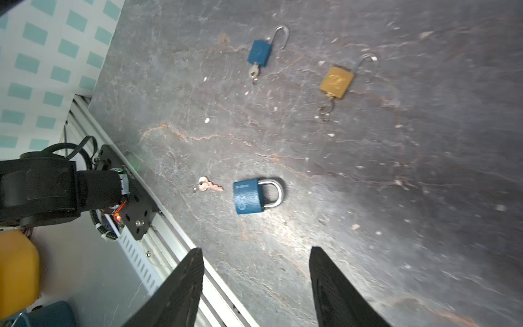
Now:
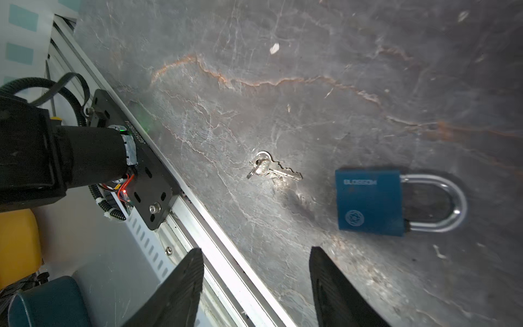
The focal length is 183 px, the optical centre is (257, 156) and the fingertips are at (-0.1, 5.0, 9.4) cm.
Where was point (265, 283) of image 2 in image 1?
[208, 261]
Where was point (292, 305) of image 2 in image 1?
[224, 272]
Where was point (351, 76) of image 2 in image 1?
[240, 134]
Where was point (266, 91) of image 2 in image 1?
[204, 142]
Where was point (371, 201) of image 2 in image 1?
[247, 196]
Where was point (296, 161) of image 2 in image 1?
[220, 180]
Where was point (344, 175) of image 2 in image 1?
[236, 184]
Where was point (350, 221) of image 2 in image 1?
[240, 208]
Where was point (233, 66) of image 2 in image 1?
[187, 129]
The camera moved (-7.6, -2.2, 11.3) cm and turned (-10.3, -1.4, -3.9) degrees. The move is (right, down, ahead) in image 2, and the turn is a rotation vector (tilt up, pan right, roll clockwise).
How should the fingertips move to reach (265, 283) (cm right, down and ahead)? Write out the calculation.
Same point in image 1: (208, 261)
Lens distortion: small
Without the rotation = (208, 261) rotated by (10.3, 1.4, 3.9) degrees = (211, 217)
Disparity in y = 217 - 283 = -66 px
Pixels from centre = 217 - 156 = 61 px
Depth = (focal length · move down - pixels from centre · move ahead) / disparity = (183 · (-2.2) - 61 · 11.3) / (-66) = (-402.6 - 689.3) / (-66) = -1091.9 / (-66) = 16.5 cm
Right of the camera ≈ 0.8 cm
Down from the camera ≈ 10.8 cm
From the fingertips = (right, down, depth) - fingertips = (0.8, 10.8, 16.5) - (-0.1, 5.0, 9.4) = (0.9, 5.8, 7.1) cm
Would closing now pinch that exact spot? no
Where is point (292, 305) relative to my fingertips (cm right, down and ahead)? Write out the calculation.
Same point in image 1: (224, 272)
Lens distortion: small
Without the rotation = (224, 272) rotated by (10.3, 1.4, 3.9) degrees = (225, 228)
Disparity in y = 228 - 305 = -77 px
Pixels from centre = 228 - 156 = 72 px
Depth = (focal length · move down - pixels from centre · move ahead) / disparity = (183 · (-2.2) - 72 · 11.3) / (-77) = (-402.6 - 813.6) / (-77) = -1216.2 / (-77) = 15.8 cm
Right of the camera ≈ 3.1 cm
Down from the camera ≈ 12.1 cm
From the fingertips = (right, down, depth) - fingertips = (3.1, 12.1, 15.8) - (-0.1, 5.0, 9.4) = (3.2, 7.1, 6.4) cm
Would closing now pinch that exact spot? no
